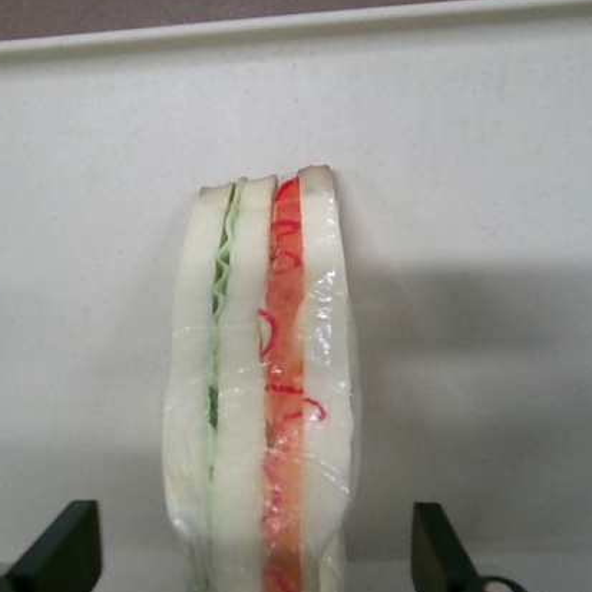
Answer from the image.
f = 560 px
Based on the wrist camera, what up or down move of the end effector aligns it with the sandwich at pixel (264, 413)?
up: 3.7 cm

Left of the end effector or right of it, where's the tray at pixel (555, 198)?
right

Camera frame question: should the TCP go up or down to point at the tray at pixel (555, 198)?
up

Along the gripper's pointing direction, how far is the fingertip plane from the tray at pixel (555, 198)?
3.7 cm

